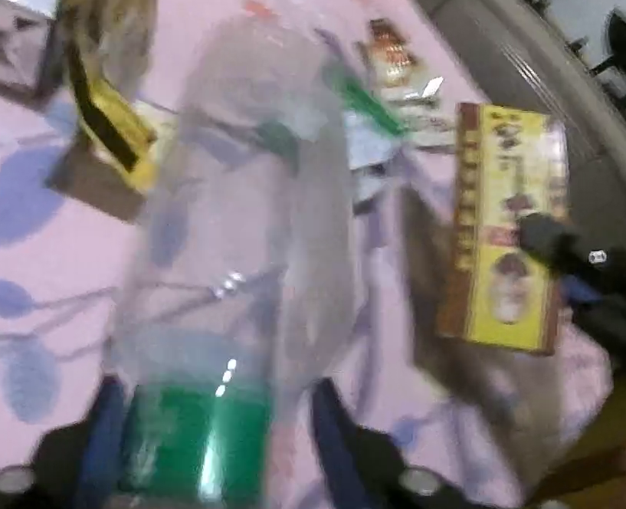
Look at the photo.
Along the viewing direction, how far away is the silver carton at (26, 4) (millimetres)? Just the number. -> 123
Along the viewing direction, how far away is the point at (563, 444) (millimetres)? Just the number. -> 309
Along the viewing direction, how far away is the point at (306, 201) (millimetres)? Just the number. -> 124
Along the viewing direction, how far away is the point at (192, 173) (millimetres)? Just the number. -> 113
